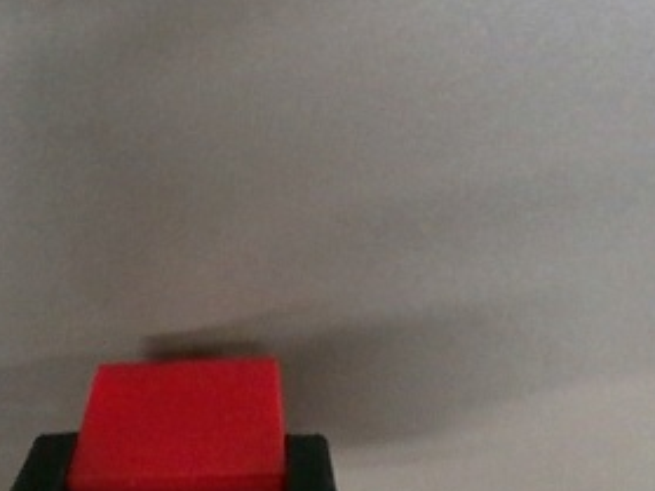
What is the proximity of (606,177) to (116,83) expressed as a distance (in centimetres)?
9.4

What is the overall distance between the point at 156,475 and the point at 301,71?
73 mm

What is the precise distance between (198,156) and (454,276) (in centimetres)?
5.6

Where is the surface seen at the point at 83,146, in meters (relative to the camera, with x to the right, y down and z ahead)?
(-0.045, -0.018, 0.165)

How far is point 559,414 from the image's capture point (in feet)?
0.652

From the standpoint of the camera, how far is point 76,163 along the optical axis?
166 millimetres

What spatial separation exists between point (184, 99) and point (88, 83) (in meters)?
0.018

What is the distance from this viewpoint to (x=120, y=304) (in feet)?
0.587

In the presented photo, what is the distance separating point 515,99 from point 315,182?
0.130 ft

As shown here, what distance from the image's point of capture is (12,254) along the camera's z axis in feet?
0.566

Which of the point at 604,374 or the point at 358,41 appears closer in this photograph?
the point at 358,41

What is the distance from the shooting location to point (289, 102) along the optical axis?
16.5 cm

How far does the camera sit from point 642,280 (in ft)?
0.615

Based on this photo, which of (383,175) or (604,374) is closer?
(383,175)

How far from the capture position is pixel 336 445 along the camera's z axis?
19.7 cm

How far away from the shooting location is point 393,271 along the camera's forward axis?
0.181m

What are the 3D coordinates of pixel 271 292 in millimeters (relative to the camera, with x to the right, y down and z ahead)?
(-11, 9, 181)

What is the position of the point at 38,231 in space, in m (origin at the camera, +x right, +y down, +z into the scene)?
(-0.055, -0.003, 0.171)

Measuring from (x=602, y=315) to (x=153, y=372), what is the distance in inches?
3.53

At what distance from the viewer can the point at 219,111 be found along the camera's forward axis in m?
0.165
